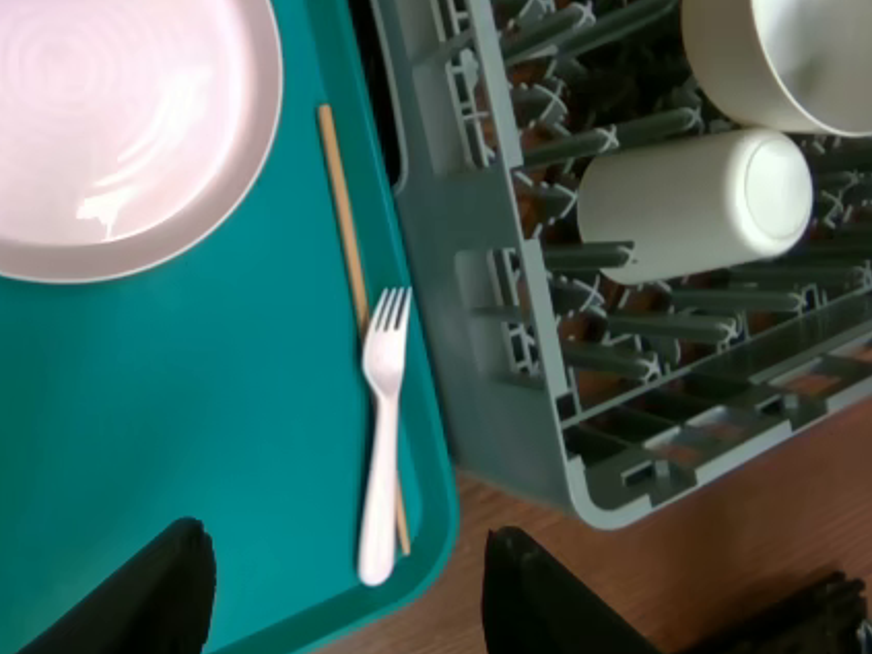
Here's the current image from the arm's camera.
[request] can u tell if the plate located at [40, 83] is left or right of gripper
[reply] Easy: left.
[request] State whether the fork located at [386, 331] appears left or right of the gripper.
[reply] The fork located at [386, 331]? right.
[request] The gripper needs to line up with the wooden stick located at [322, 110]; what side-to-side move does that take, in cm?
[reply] 1.3 centimeters to the left or so.
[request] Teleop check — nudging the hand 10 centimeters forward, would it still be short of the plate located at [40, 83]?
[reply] yep
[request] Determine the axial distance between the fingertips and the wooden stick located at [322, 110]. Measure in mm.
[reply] The wooden stick located at [322, 110]: 271 millimeters.
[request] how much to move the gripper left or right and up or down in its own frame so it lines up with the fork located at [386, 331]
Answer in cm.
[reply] To center the fork located at [386, 331] on the tool axis, the gripper moves 1.9 centimeters to the right and 8.4 centimeters down.
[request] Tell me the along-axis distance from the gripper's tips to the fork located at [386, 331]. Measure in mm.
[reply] 229 millimeters ahead.
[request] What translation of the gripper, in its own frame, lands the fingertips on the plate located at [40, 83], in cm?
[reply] You'd move 13.1 centimeters to the left, 3.6 centimeters up and 22.6 centimeters forward.
